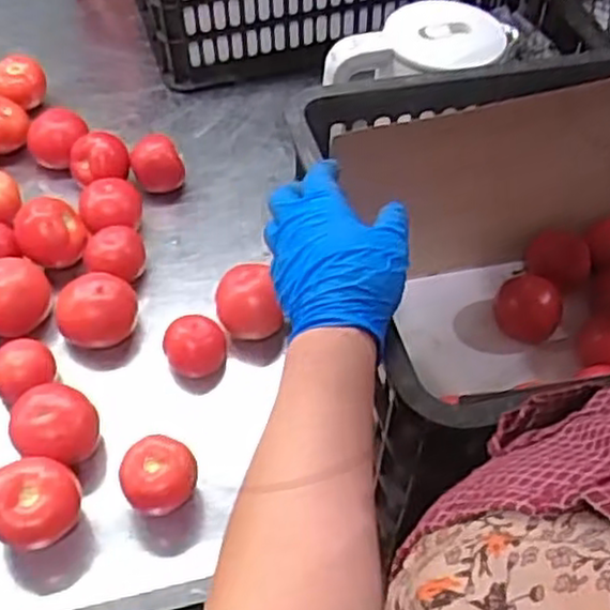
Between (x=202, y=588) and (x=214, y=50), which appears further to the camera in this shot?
(x=214, y=50)

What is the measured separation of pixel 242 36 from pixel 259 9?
4.3cm

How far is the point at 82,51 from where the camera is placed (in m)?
1.123

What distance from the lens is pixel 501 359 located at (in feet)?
2.524

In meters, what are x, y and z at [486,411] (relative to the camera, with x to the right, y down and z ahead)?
(0.105, 0.061, 0.461)

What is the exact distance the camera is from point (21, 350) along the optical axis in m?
0.769

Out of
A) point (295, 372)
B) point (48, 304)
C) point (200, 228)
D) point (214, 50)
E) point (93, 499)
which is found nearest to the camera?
point (295, 372)

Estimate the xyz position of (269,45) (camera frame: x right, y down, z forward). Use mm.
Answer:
(-49, -352, 1060)

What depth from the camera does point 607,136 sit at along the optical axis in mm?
724

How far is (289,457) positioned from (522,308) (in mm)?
446

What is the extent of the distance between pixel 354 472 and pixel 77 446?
0.388m

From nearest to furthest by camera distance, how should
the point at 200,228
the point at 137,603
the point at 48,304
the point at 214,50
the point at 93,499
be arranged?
the point at 137,603
the point at 93,499
the point at 48,304
the point at 200,228
the point at 214,50

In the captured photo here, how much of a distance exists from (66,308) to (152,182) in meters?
0.216

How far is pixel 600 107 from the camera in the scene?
69.2 cm

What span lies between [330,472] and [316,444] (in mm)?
17

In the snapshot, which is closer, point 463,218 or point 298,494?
point 298,494

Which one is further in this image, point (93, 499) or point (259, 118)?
point (259, 118)

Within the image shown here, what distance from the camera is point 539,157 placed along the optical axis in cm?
72.3

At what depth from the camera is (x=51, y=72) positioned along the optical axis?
109.4cm

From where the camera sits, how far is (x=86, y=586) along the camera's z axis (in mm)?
650

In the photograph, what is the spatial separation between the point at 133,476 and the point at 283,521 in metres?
0.332

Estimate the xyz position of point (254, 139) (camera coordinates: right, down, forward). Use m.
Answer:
(-0.066, -0.216, 1.023)

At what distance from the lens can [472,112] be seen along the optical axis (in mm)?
655
